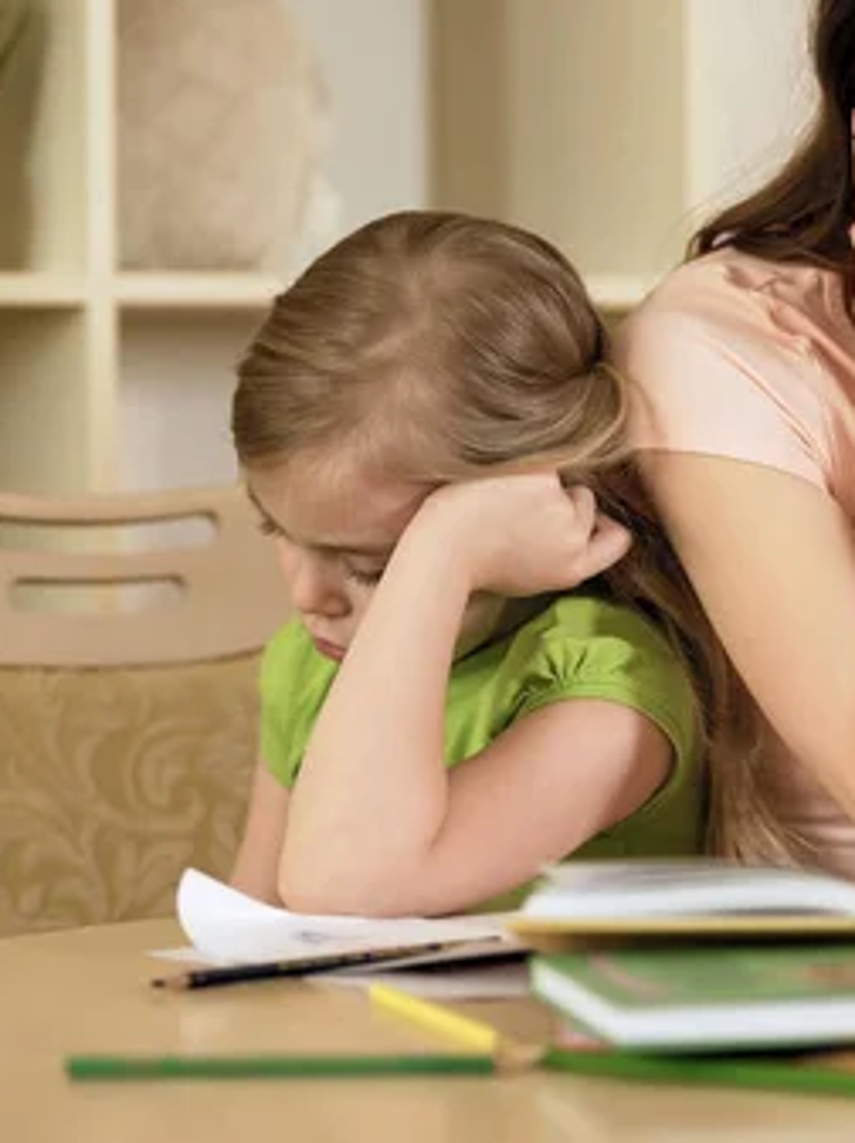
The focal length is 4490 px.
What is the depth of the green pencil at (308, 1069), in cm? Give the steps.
Edges: (64, 1066), (498, 1069)
True span across the line of sight: about 17.1 cm
Span in pixels = sqrt((498 - 64)^2 + (1069 - 1066)^2) = 434 px
Depth = focal length * true span / span in pixels = 4490 * 17.1 / 434 = 176.9 cm
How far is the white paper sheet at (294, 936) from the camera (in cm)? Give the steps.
Edges: (176, 889), (505, 936)
True span across the line of sight: about 15.3 cm
Span in pixels = sqrt((505 - 176)^2 + (936 - 889)^2) = 332 px
Depth = focal length * true span / span in pixels = 4490 * 15.3 / 332 = 206.9 cm
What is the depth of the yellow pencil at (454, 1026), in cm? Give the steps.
Edges: (365, 989), (537, 1063)
True span across the line of sight: about 7.6 cm
Span in pixels = sqrt((537 - 365)^2 + (1063 - 989)^2) = 187 px
Depth = focal length * true span / span in pixels = 4490 * 7.6 / 187 = 182.5 cm
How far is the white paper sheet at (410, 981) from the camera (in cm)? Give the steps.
Edges: (309, 984), (528, 971)
True span across the line of sight: about 9.5 cm
Span in pixels = sqrt((528 - 309)^2 + (984 - 971)^2) = 219 px
Depth = focal length * true span / span in pixels = 4490 * 9.5 / 219 = 194.8 cm
